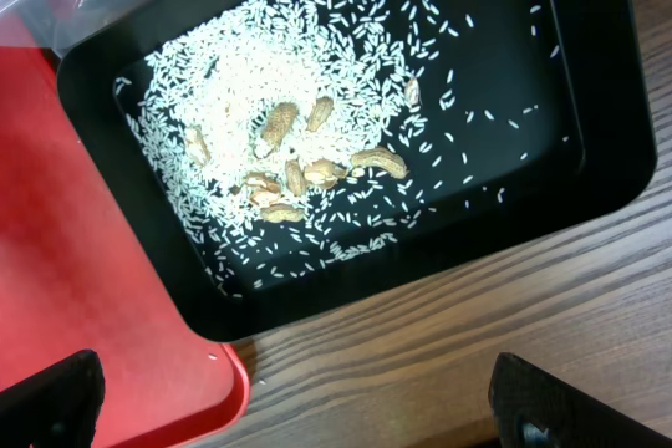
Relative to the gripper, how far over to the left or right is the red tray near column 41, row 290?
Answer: 0.189 meters left or so.
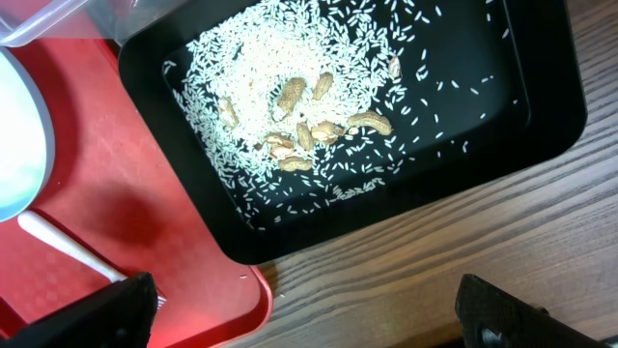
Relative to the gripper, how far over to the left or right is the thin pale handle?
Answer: 0.257 meters left or so.
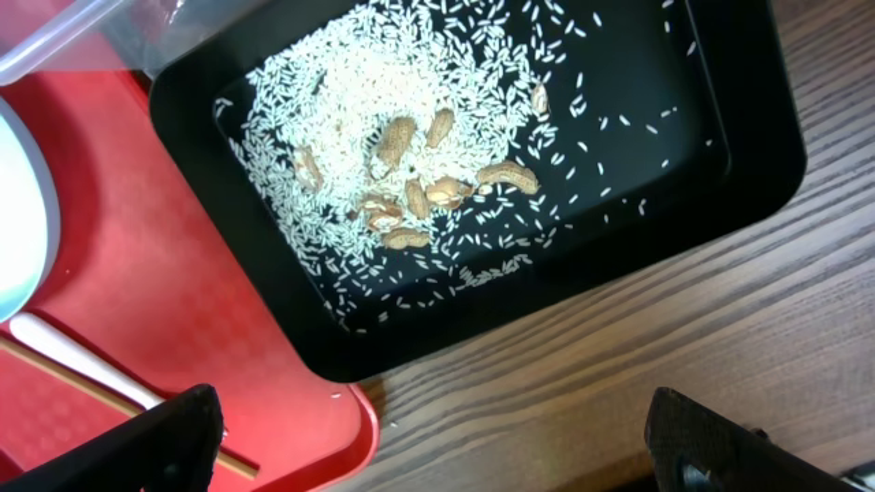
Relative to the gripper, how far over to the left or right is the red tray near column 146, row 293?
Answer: 0.186 meters left or so.
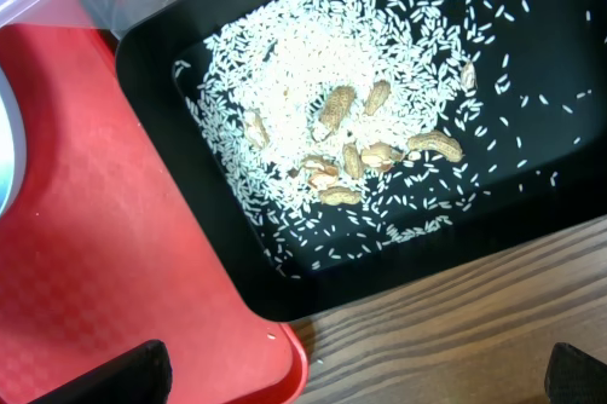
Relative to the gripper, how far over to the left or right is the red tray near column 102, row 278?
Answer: 0.194 meters left or so.
